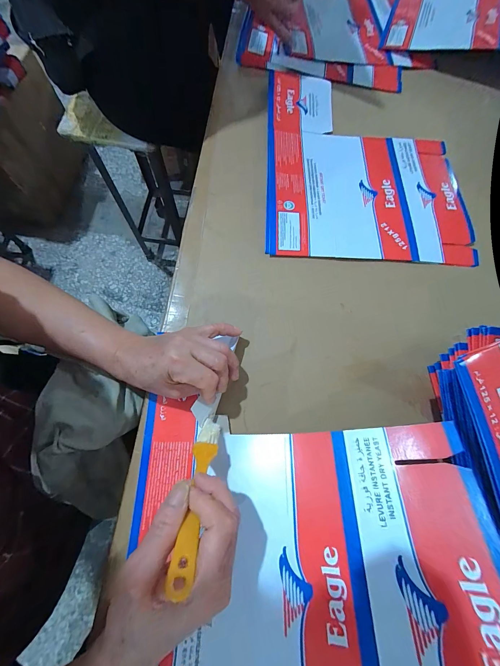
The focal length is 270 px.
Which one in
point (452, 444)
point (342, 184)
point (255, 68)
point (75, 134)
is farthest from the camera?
point (75, 134)

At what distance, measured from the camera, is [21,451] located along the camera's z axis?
29.9cm

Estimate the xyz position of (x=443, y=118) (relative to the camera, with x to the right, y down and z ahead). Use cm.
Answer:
(35.2, -39.0, 48.6)

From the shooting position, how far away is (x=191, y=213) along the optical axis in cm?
37.6

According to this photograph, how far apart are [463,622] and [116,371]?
0.319 m

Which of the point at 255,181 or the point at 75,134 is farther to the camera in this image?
the point at 75,134

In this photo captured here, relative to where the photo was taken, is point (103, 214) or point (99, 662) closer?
point (99, 662)

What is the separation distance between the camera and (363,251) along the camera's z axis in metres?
0.363

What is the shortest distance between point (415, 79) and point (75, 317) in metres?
0.697

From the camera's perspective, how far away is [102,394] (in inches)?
11.63

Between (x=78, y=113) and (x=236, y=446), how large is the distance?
810 mm

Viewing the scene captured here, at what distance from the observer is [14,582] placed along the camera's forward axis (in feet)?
0.999

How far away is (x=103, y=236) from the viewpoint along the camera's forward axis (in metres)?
1.149

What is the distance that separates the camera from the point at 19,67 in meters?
0.829

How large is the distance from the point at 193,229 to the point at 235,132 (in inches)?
7.82

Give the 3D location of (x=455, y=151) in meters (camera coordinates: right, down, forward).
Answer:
(0.369, -0.327, 0.482)

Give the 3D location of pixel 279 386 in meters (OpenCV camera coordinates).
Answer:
(0.034, 0.061, 0.306)

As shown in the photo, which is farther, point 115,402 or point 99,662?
point 115,402

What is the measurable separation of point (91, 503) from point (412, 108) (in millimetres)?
805

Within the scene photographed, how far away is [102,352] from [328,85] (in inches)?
22.00

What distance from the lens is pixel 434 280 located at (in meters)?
0.357

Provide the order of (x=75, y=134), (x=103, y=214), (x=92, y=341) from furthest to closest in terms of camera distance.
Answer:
(x=103, y=214) > (x=75, y=134) > (x=92, y=341)

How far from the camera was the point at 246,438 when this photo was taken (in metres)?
0.281
